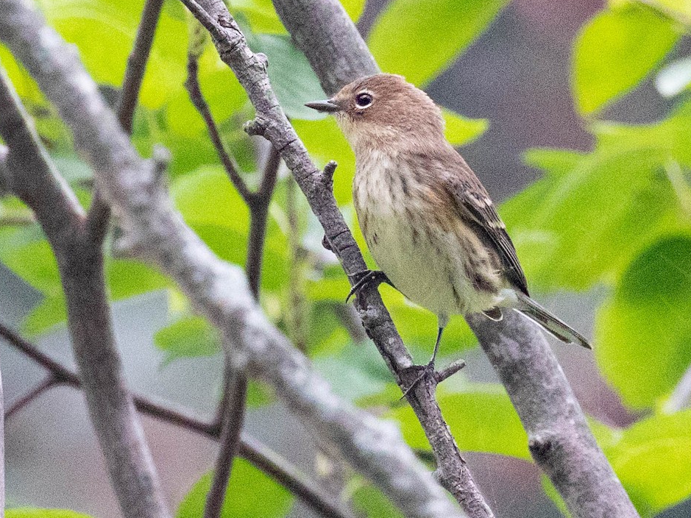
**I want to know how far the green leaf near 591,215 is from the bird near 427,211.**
6.5 cm

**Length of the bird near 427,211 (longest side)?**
14.0 cm

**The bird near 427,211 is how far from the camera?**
55.5 cm

